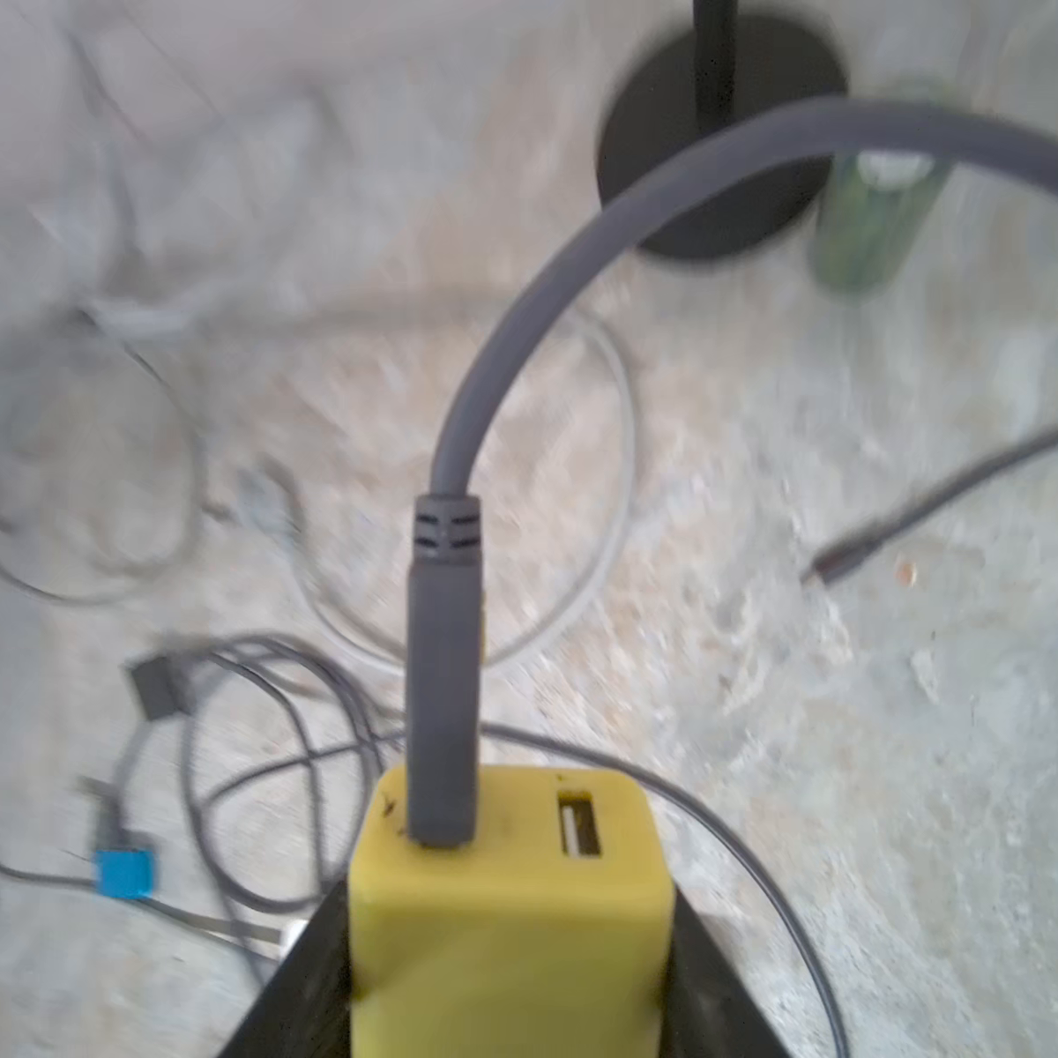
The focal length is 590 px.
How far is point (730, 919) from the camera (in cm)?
27.8
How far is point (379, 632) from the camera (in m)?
0.358
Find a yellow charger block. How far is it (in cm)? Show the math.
Pixel: (510, 938)
Endpoints: (349, 911), (672, 911)
Apparent size = 672 - 349 = 323 px
Physical size ≈ 4.0 cm
Distance = focal length × physical size / apparent size = 590 × 4.0 / 323 = 7.3 cm
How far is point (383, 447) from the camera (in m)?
0.368
